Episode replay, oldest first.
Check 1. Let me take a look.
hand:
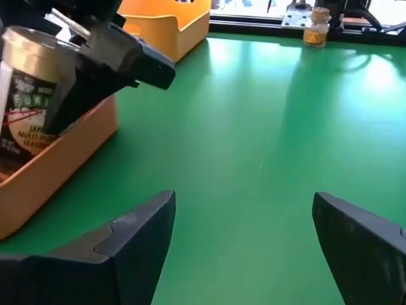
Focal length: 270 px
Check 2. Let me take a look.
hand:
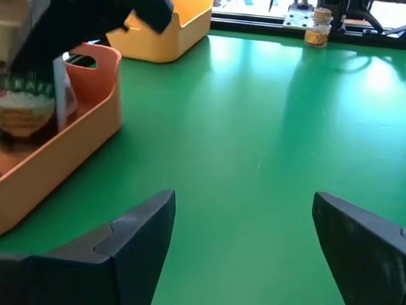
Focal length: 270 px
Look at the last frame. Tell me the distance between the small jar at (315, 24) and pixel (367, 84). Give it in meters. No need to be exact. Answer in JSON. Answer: {"answer_m": 0.16}
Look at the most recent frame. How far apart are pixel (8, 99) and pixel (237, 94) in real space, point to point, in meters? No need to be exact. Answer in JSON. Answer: {"answer_m": 0.25}
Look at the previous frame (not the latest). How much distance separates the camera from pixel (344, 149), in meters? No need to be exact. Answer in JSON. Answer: {"answer_m": 0.27}
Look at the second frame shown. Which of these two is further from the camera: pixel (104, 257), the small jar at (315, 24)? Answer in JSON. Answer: {"answer": "small jar at (315, 24)"}
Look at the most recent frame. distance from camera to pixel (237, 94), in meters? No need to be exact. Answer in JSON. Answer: {"answer_m": 0.36}
